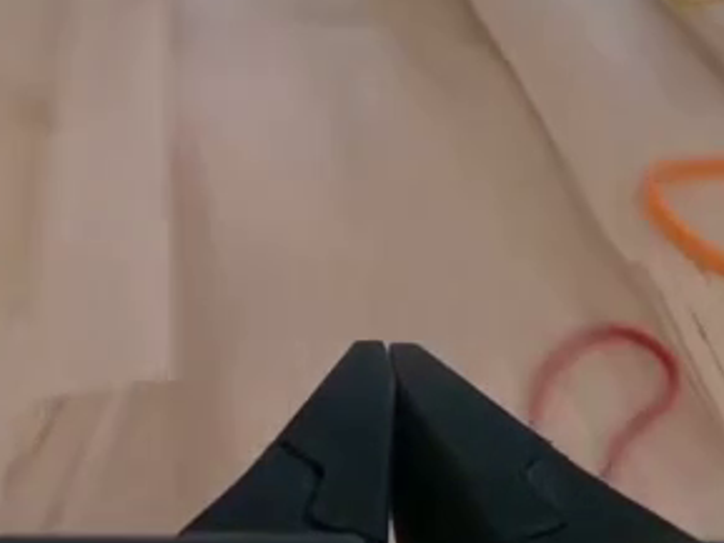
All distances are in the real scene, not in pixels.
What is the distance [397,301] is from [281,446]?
17.3 centimetres

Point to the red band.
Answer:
[607,381]

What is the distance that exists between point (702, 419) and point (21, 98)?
0.28 metres

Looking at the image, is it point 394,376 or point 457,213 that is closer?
point 394,376

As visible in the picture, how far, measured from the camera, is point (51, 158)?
0.989 feet

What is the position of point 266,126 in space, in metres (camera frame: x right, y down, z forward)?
(-0.037, -0.056, 0.308)

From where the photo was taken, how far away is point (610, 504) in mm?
65

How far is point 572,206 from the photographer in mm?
272

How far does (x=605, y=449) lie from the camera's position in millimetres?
210

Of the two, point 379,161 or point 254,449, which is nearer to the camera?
point 254,449

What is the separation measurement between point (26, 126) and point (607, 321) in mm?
232

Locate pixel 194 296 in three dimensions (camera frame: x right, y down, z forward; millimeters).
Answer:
(-53, 8, 252)

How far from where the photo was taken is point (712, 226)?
0.26m

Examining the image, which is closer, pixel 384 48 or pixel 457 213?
pixel 457 213

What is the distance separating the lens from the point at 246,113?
31.5cm

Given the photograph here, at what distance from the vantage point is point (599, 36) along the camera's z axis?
34.0 centimetres

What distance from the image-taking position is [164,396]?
0.744 ft

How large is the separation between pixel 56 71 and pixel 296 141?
0.12 m
